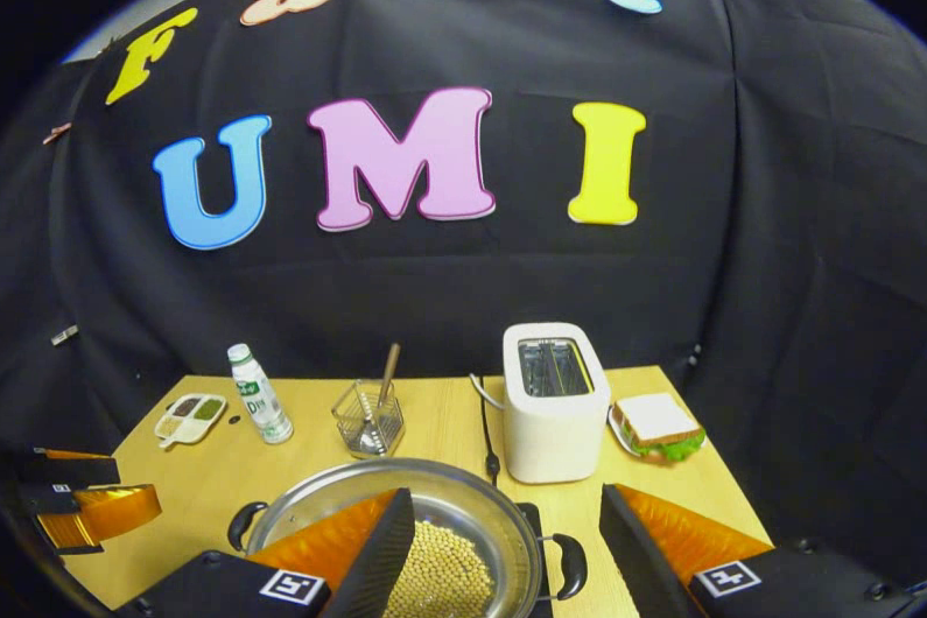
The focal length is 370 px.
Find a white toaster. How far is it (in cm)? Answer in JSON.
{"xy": [554, 372], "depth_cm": 49.0}
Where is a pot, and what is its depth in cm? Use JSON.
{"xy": [461, 504], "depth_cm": 36.0}
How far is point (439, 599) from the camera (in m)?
0.270
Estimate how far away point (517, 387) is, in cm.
45.5
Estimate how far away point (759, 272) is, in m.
0.781
